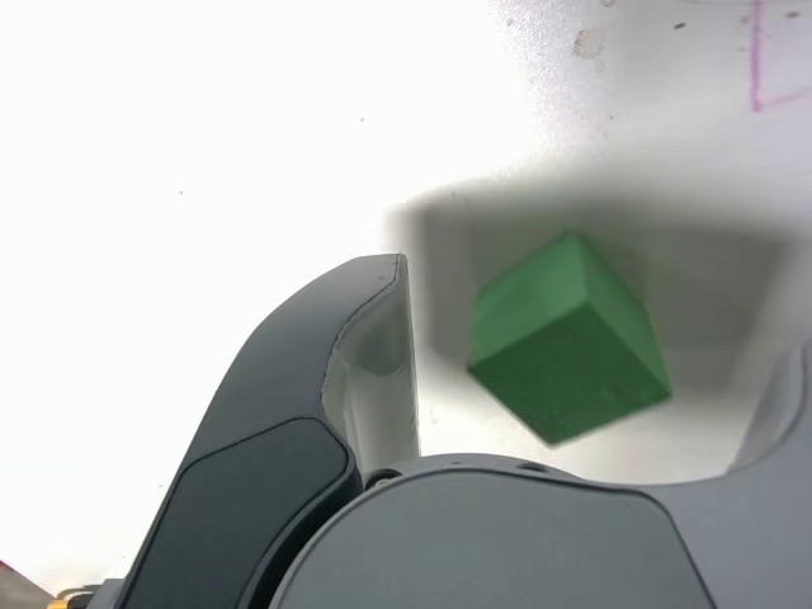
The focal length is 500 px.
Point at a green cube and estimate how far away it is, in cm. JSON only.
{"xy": [565, 349], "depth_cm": 13.1}
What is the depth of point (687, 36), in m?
0.117
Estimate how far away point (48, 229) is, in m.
0.195
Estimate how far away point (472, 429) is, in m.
0.213
